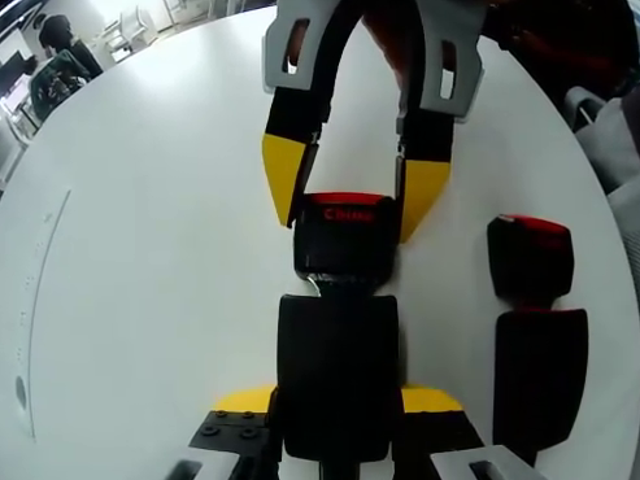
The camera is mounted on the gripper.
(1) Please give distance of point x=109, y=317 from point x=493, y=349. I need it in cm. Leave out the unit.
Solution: 24.5
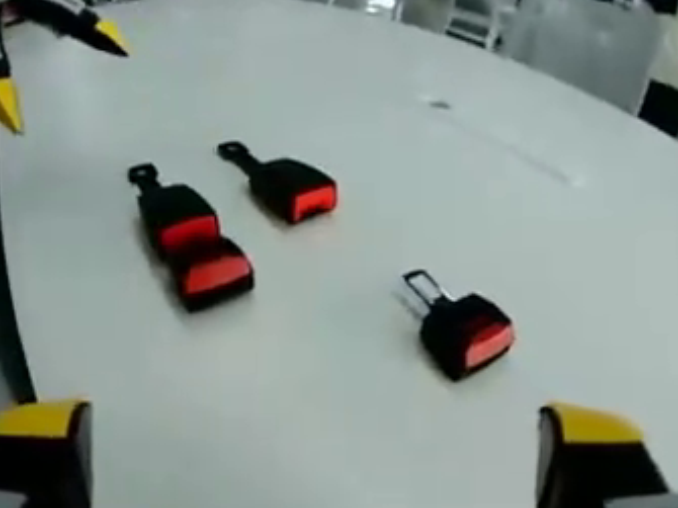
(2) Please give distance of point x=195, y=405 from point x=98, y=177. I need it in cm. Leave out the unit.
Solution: 27.5
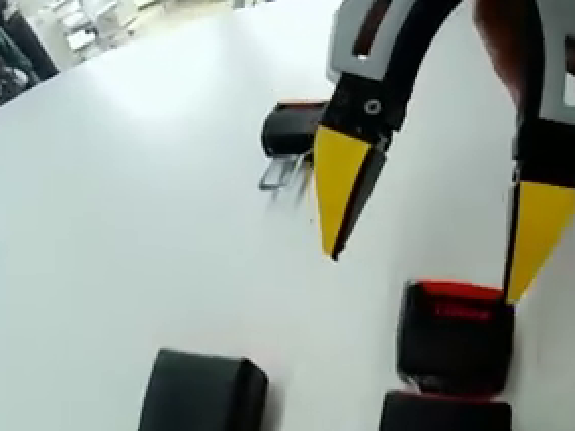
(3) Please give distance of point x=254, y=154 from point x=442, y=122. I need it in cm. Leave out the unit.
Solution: 13.8
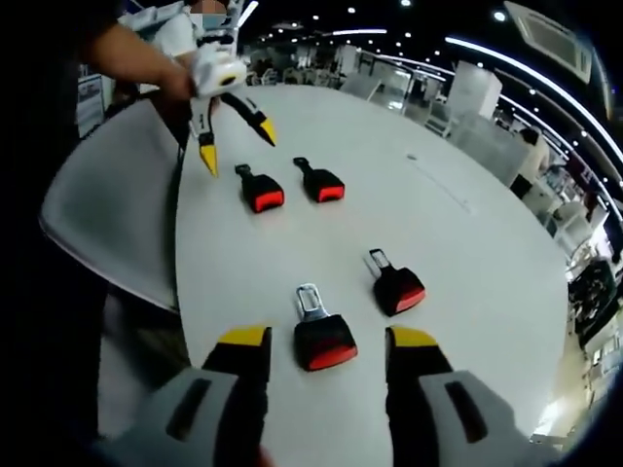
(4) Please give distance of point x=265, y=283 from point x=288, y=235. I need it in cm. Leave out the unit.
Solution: 7.6
